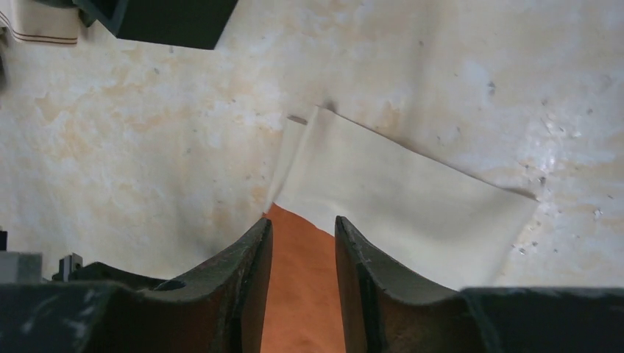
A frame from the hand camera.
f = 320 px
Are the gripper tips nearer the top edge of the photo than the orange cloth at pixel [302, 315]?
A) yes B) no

A

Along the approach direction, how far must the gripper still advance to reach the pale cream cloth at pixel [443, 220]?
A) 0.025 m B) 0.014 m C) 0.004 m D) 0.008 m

A

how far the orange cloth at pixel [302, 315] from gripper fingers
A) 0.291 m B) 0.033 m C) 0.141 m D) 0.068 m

C

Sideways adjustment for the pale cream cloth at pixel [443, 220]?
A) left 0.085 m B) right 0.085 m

B

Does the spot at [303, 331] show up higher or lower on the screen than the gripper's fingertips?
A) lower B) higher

A

